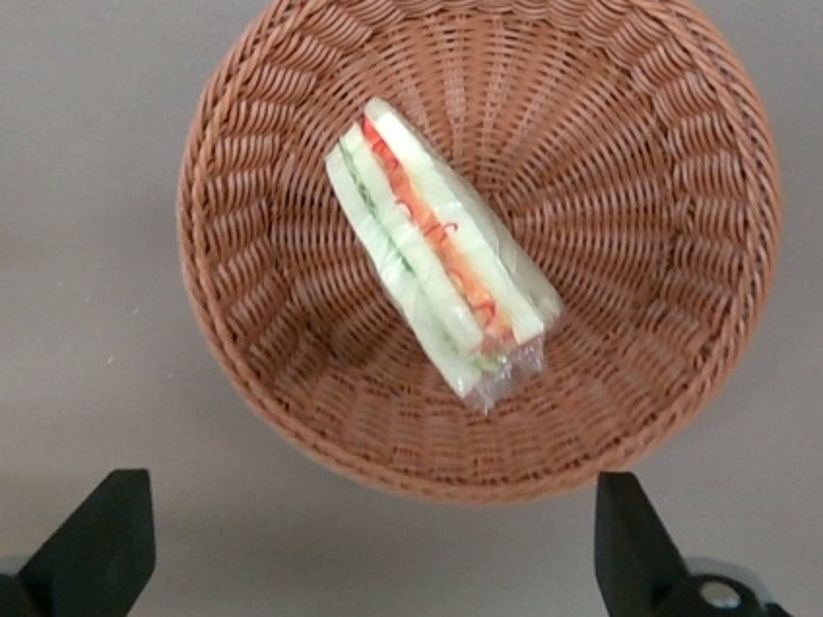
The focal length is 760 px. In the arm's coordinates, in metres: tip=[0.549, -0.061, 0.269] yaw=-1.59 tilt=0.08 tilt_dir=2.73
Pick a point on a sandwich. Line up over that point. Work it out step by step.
Sandwich: at (443, 251)
Spot straight below the gripper: (416, 272)
Offset right in the image ≈ 0.012 m
Offset up in the image ≈ 0.009 m
Image right, in the arm's axes = (cos(yaw), sin(yaw)) = (cos(-1.59), sin(-1.59)) = (-0.019, -1.000)
Image up, in the arm's axes = (-sin(yaw), cos(yaw)) = (1.000, -0.019)
Move = offset right × image right + offset up × image up = 0.012 × (-0.019, -1.000) + 0.009 × (1.000, -0.019) = (0.009, -0.012) m
New position = tip + move = (0.549, -0.061) + (0.009, -0.012) = (0.558, -0.073) m
Distance to move = √(0.009² + (-0.012)²) = 0.015 m
Lined up before moving (within 0.02 m)? 0.015 < 0.02, so yes
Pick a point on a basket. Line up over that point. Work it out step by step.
Basket: at (643, 152)
Spot straight below the gripper: (416, 272)
Offset right in the image ≈ 0.115 m
Offset up in the image ≈ 0.042 m
Image right, in the arm's axes = (cos(yaw), sin(yaw)) = (cos(-1.59), sin(-1.59)) = (-0.019, -1.000)
Image up, in the arm's axes = (-sin(yaw), cos(yaw)) = (1.000, -0.019)
Move = offset right × image right + offset up × image up = 0.115 × (-0.019, -1.000) + 0.042 × (1.000, -0.019) = (0.040, -0.116) m
New position = tip + move = (0.549, -0.061) + (0.040, -0.116) = (0.589, -0.177) m
Distance to move = √(0.040² + (-0.116)²) = 0.123 m
Lined up before moving (within 0.02 m)? 0.123 ≥ 0.02, so no
